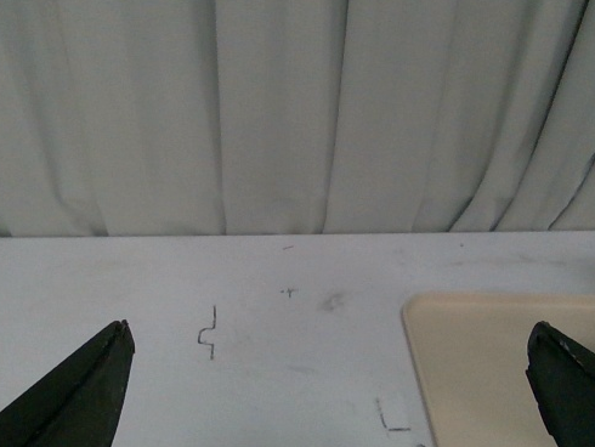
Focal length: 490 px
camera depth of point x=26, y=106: 46.9 centimeters.
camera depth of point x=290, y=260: 56.8 centimeters.
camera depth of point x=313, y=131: 51.0 centimeters.
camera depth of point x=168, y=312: 48.2 centimeters.
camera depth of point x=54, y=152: 51.4 centimeters.
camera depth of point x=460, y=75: 49.5 centimeters.
